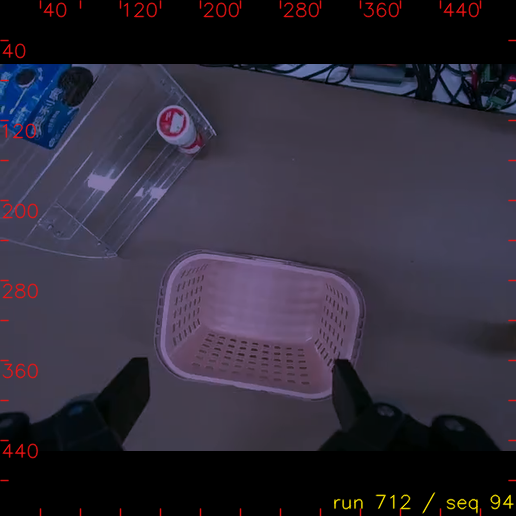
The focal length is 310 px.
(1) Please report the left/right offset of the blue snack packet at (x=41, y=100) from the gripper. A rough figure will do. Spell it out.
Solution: Left by twenty-five centimetres.
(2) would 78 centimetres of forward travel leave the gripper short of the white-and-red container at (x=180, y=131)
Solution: Nope.
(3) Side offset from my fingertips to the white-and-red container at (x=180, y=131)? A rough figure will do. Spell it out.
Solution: Left by twelve centimetres.
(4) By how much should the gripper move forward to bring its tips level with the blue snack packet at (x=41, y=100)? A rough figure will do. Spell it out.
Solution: Twenty-two centimetres.
